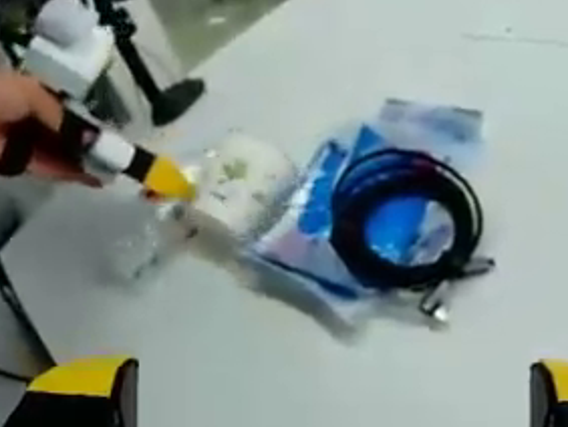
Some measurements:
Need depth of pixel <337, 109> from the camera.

roughly 46 cm

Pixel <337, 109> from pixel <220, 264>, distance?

roughly 22 cm

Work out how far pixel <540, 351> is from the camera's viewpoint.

roughly 21 cm

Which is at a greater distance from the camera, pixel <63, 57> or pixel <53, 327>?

pixel <53, 327>

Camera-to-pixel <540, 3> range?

roughly 48 cm

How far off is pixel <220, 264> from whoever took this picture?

roughly 36 cm

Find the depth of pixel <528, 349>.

roughly 21 cm

